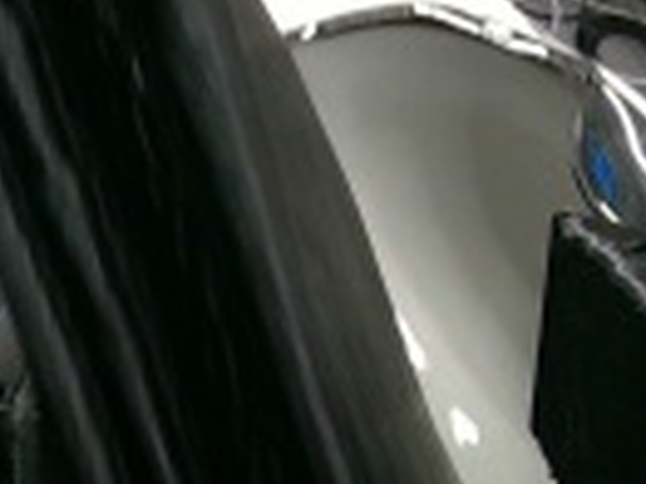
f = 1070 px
In this image, the depth of the spot at [535, 96] is roughly 21.3 centimeters.
The distance between the lens and the spot at [554, 81] is 21.2 centimeters.
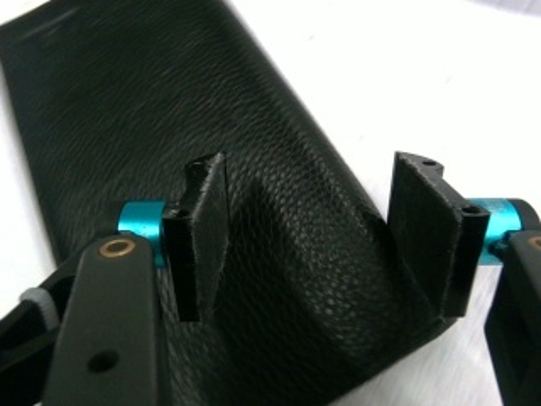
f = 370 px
In this image, the depth of the spot at [305, 298] is roughly 10.2 centimeters.
The distance between the lens and the spot at [264, 32] is 15.4 centimeters.
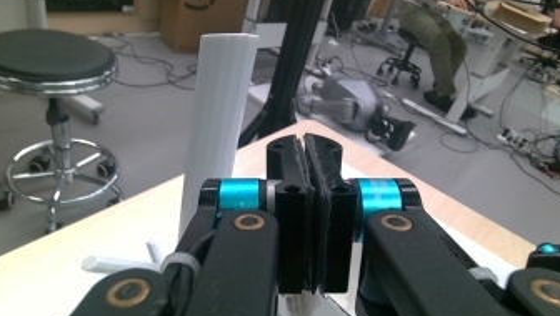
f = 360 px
In this image, the depth of the spot at [200, 32] is roughly 233.1 centimeters.
The distance between the lens and the spot at [464, 157] is 239.4 centimeters.
